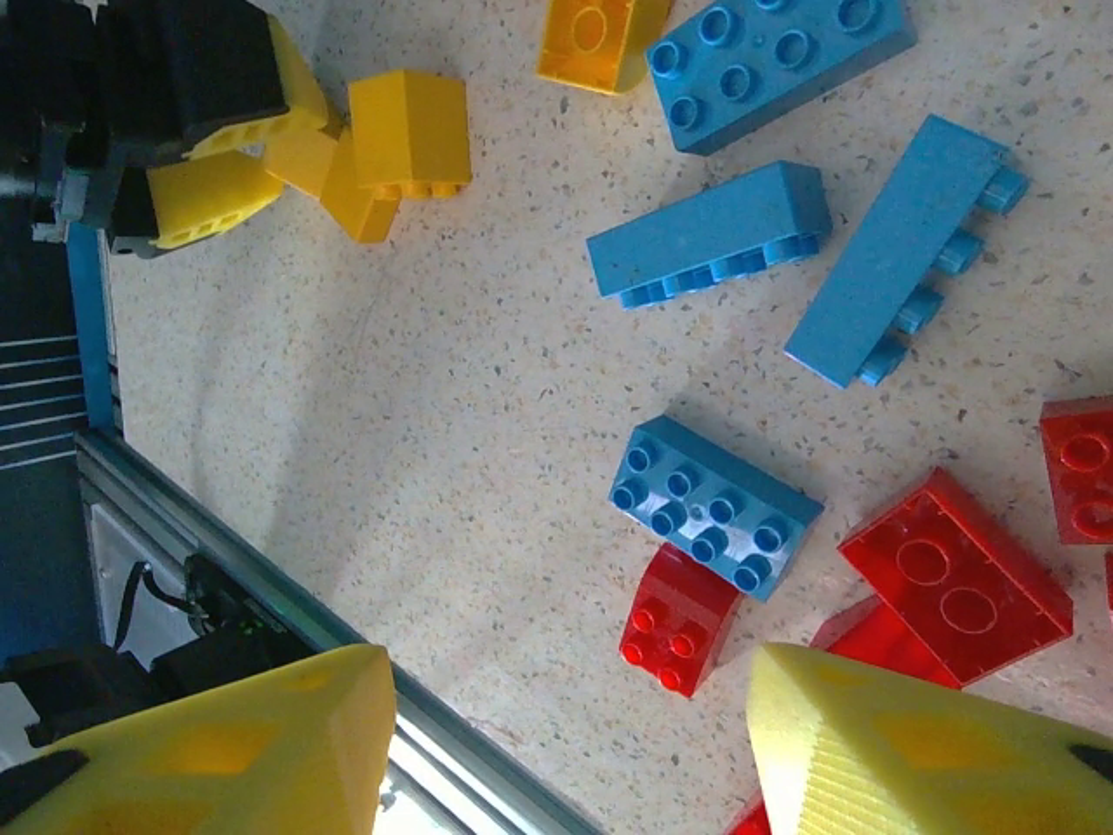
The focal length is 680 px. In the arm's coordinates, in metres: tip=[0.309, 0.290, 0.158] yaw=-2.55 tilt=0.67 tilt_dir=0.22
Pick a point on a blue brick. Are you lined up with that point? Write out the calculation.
Blue brick: at (713, 508)
Where the gripper would land, going straight down: (851, 447)
Gap right in the image: about -0.034 m
Gap up in the image: about -0.020 m
Image right, in the arm's axes = (cos(yaw), sin(yaw)) = (cos(-2.55), sin(-2.55)) = (-0.830, -0.558)
Image up, in the arm's axes = (-sin(yaw), cos(yaw)) = (0.558, -0.830)
Move = gap right * image right + gap up * image up = -0.034 * (-0.830, -0.558) + (-0.020) * (0.558, -0.830) = (0.017, 0.036) m
New position = tip + move = (0.309, 0.290) + (0.017, 0.036) = (0.326, 0.326) m
Distance to move = sqrt(0.017^2 + 0.036^2) = 0.040 m
Lined up (within 0.02 m)? 0.040 >= 0.02, so no
